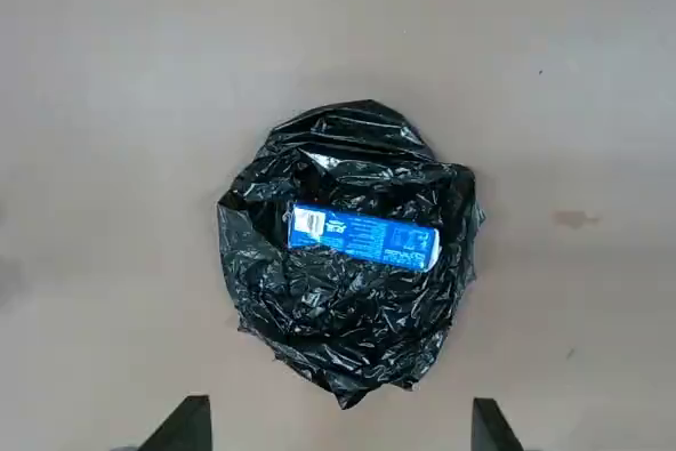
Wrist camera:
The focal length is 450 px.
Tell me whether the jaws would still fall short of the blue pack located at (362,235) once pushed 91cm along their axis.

no

